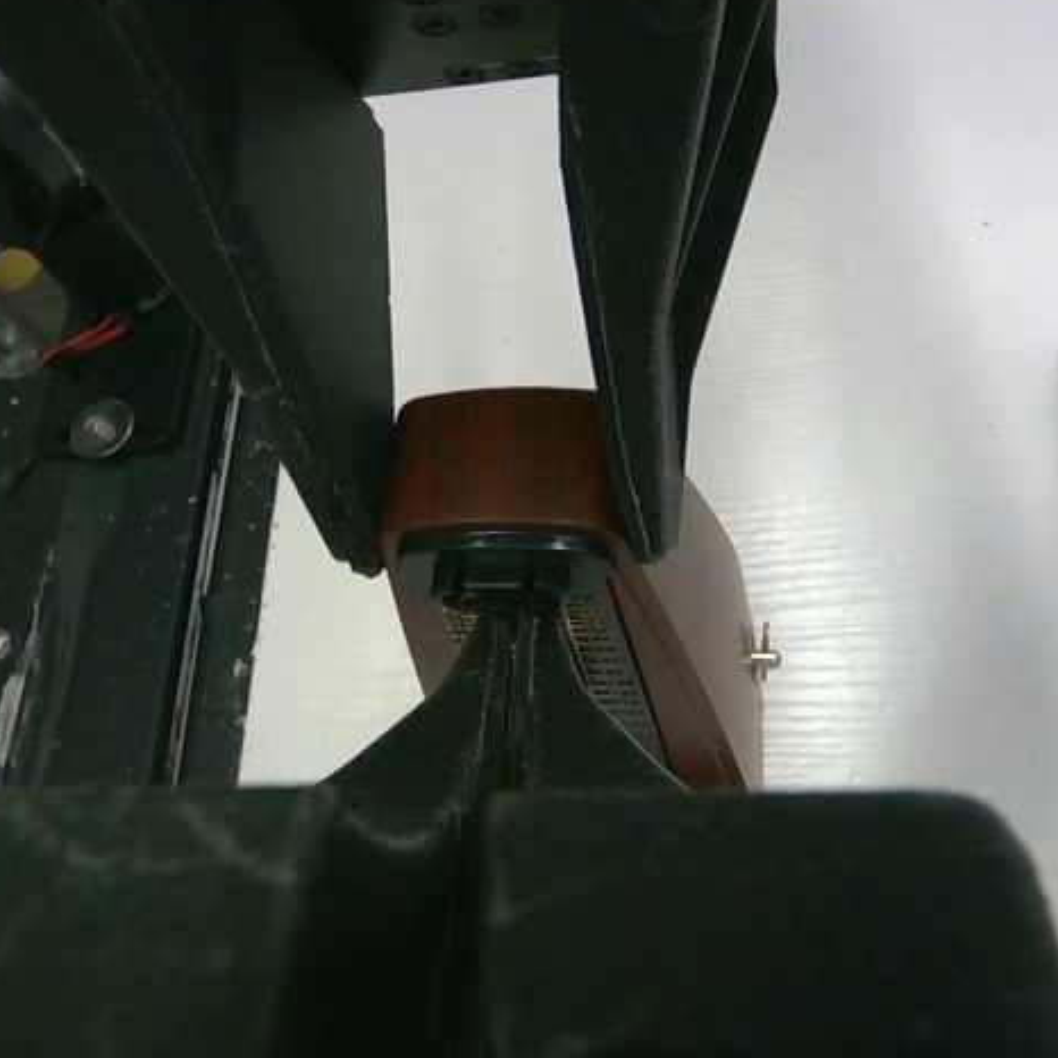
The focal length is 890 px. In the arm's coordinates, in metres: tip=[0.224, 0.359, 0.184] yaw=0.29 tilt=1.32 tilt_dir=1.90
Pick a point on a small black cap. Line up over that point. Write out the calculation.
Small black cap: pixel (496, 568)
Spot straight below the gripper: (521, 635)
Offset right in the image ~ 0.000 m
Offset up in the image ~ 0.004 m
Image right, in the arm's axes = (cos(yaw), sin(yaw)) = (cos(0.29), sin(0.29)) = (0.958, 0.286)
Image up, in the arm's axes = (-sin(yaw), cos(yaw)) = (-0.286, 0.958)
Move = offset right * image right + offset up * image up = 0.000 * (0.958, 0.286) + 0.004 * (-0.286, 0.958) = (-0.001, 0.004) m
Target = tip + move = (0.224, 0.359) + (-0.001, 0.004) = (0.223, 0.363) m
Length of the move = sqrt((-0.001)**2 + 0.004**2) = 0.004 m
Lined up before the move (within 0.02 m)? 0.004 < 0.02, so yes
